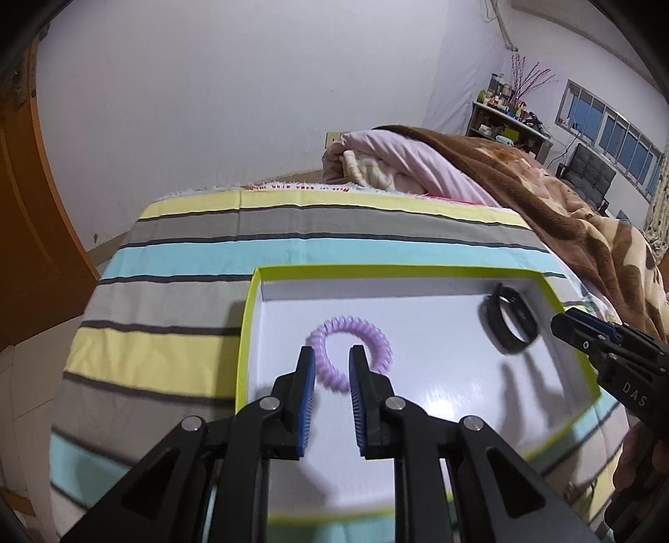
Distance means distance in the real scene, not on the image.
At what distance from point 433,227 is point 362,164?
13.65 inches

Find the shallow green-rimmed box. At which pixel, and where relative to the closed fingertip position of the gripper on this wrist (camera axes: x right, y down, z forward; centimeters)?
(251,334), offset (-4.6, -0.7, 1.3)

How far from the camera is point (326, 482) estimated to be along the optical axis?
0.111 metres

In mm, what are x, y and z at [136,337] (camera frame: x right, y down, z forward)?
(-146, 38, 151)

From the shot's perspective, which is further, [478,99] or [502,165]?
[478,99]

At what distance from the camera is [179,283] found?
191 mm

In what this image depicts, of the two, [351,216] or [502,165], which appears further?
[502,165]

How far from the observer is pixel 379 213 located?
0.927ft

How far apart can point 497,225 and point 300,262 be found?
0.294m

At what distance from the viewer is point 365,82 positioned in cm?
103.3

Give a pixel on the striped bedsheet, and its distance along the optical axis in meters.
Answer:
(293,226), 0.253 meters

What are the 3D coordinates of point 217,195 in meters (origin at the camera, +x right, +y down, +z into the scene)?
(-0.140, -0.114, 0.282)

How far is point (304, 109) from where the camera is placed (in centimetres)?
100.2

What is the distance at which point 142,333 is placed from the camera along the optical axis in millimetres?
154

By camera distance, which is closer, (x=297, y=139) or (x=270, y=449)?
(x=270, y=449)

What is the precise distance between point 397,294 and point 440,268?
1.60 inches

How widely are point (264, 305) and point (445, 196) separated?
1.440ft

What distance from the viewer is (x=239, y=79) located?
74.0 cm

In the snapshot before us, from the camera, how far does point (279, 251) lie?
0.227 metres
